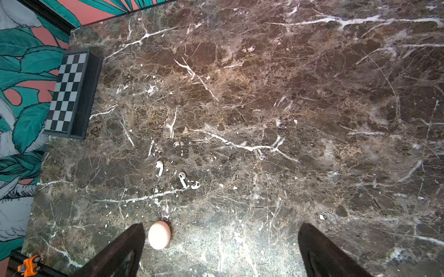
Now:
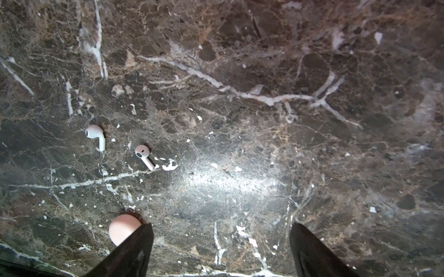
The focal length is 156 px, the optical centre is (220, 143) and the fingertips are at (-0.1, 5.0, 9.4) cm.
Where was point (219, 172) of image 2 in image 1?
[224, 190]
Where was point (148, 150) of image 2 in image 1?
[185, 175]
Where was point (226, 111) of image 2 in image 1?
[229, 154]
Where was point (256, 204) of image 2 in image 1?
[246, 213]
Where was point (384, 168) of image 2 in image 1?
[319, 186]
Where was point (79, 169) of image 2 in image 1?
[142, 188]
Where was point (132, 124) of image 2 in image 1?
[179, 161]
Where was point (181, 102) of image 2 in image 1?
[206, 149]
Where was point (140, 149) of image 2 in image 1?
[181, 173]
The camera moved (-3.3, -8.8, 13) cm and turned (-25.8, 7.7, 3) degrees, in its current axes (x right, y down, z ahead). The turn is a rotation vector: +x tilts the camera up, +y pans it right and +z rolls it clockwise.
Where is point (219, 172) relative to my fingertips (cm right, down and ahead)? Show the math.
Match in image 1: (224, 190)
Lens distortion: small
Without the rotation = (224, 190) rotated by (25.8, -7.7, -3) degrees = (203, 118)
Shift in y = 118 - 172 = -54 px
Pixels from centre = 118 - 143 = -25 px
Depth = (focal length * move down - pixels from centre * move ahead) / shift = (156 * (-8.8) - (-25) * 13) / (-54) = (-1372.8 - (-325)) / (-54) = -1047.8 / (-54) = 19.4 cm
Right of the camera ≈ -0.1 cm
Down from the camera ≈ 3.4 cm
From the fingertips = (right, down, depth) - fingertips = (-0.1, 3.4, 19.4) - (-0.1, 5.0, 9.4) = (0.0, -1.6, 10.0) cm
Is that point where the fingertips would close? no
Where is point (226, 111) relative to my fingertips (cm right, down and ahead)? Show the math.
Match in image 1: (229, 154)
Lens distortion: small, but non-square pixels can throw off triangulation
Estimated depth ≈ 16.5 cm
Right of the camera ≈ 0.7 cm
Down from the camera ≈ -3.1 cm
From the fingertips = (right, down, depth) - fingertips = (0.7, -3.1, 16.5) - (-0.1, 5.0, 9.4) = (0.8, -8.1, 7.1) cm
Is that point where the fingertips would close? no
